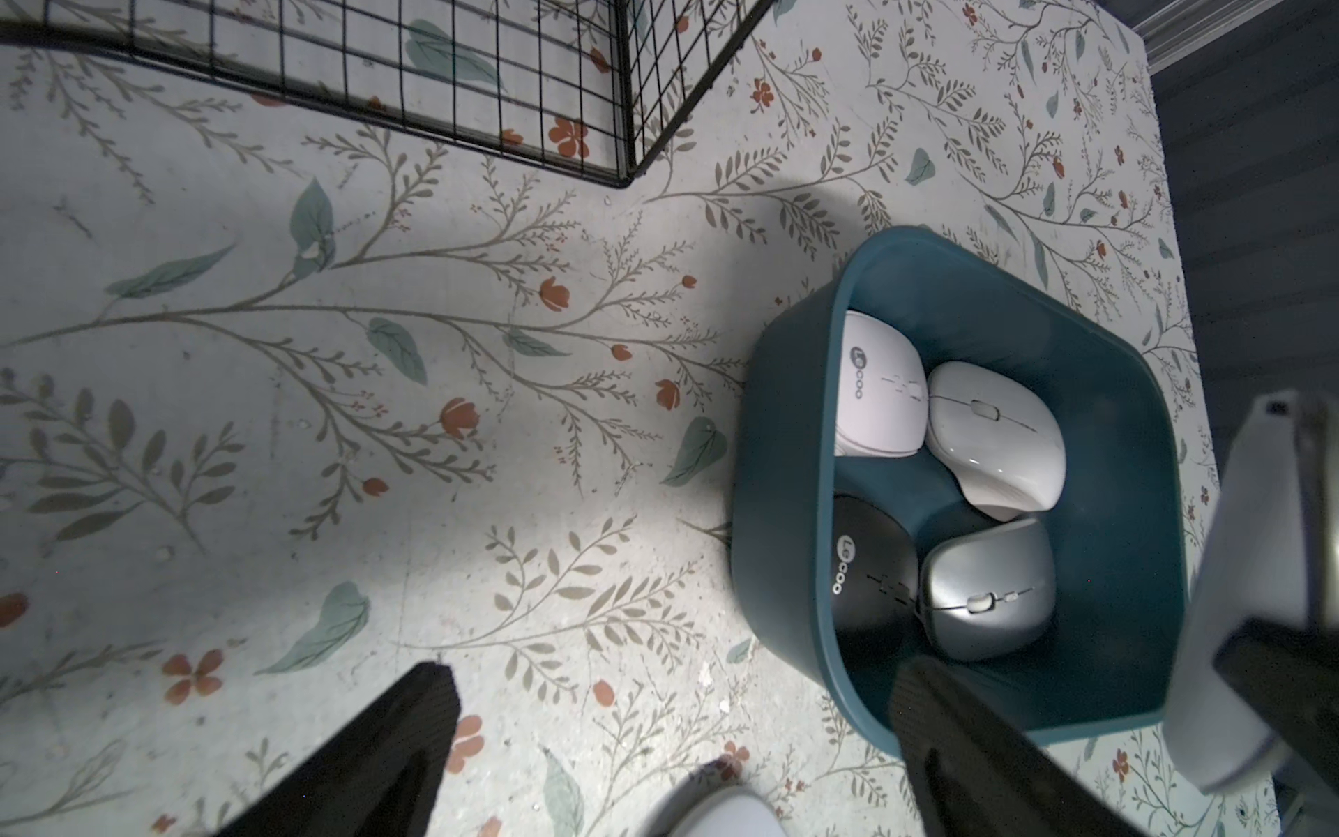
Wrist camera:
<question>Judging by the image, how wide do you think the branded white mouse near (x=992, y=434) is?</question>
<answer>It's about 9.4 centimetres across.</answer>
<question>Can you estimate how far the branded white mouse near (x=992, y=434) is from the grey mouse near (x=987, y=573)?</question>
<answer>It comes to 6.4 centimetres.</answer>
<question>what depth is the dark teal storage box at</question>
<answer>The depth is 21.4 centimetres.</answer>
<question>Taking depth into account, what's the distance between the black mouse near (x=876, y=565) and the dark teal storage box near (x=1081, y=684)?</question>
<answer>Roughly 12.7 centimetres.</answer>
